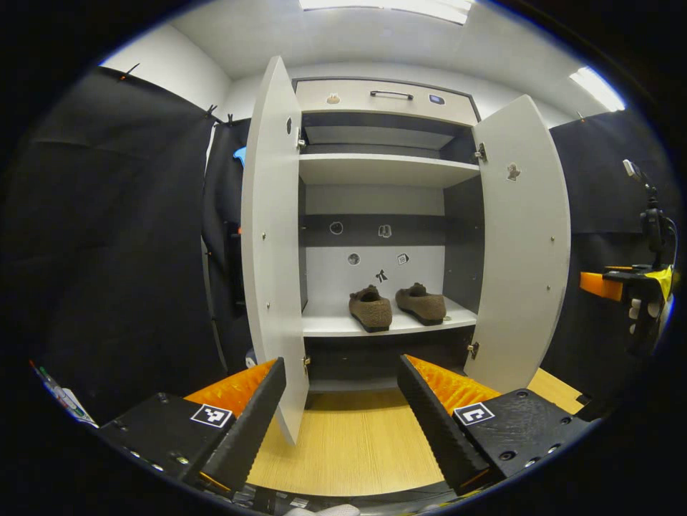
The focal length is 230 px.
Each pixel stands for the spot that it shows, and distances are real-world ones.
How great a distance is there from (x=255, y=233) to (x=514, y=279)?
46.8 centimetres

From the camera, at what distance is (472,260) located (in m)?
0.552

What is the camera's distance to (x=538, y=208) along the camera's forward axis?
0.292 metres

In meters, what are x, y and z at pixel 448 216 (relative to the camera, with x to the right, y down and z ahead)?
(0.349, -0.159, 0.694)

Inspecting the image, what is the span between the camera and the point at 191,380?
0.772 m

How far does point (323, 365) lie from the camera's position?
0.618 metres

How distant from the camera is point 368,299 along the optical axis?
23.46 inches

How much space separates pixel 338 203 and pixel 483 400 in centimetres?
68.8

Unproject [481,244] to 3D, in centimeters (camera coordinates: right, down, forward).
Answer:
(35.1, -3.9, 50.3)

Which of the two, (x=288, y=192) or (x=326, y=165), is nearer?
(x=288, y=192)

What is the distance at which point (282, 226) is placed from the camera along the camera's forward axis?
0.347 m

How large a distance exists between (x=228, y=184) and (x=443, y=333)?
1.226m

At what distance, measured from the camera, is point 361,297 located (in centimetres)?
59.7

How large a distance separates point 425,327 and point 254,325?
1.334 ft

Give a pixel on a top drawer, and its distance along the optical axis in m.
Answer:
[388,97], 0.449 m

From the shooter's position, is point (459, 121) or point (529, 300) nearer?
point (529, 300)

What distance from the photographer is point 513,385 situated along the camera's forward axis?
0.942 ft

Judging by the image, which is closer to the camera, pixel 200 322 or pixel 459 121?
pixel 459 121
